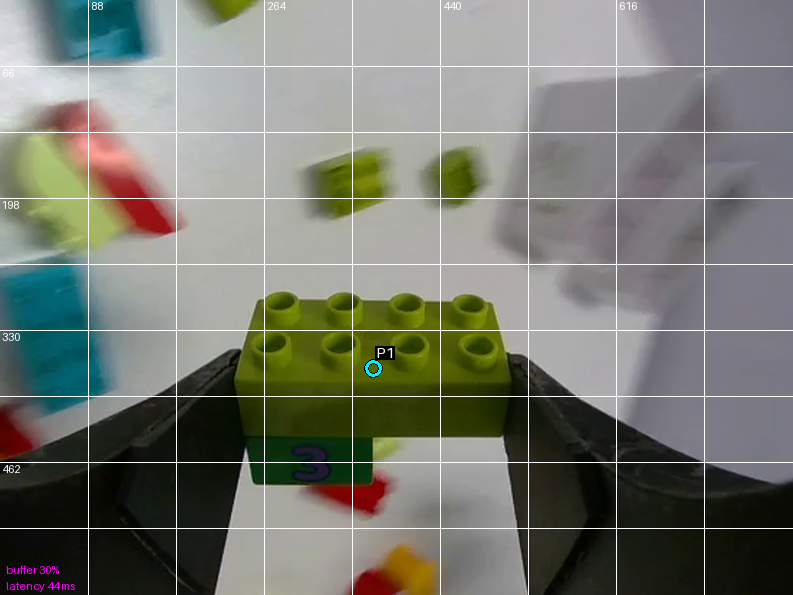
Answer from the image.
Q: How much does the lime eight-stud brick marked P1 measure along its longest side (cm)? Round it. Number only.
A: 6
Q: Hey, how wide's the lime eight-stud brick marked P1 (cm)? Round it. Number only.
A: 3
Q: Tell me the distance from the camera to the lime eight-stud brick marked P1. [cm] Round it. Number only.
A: 13
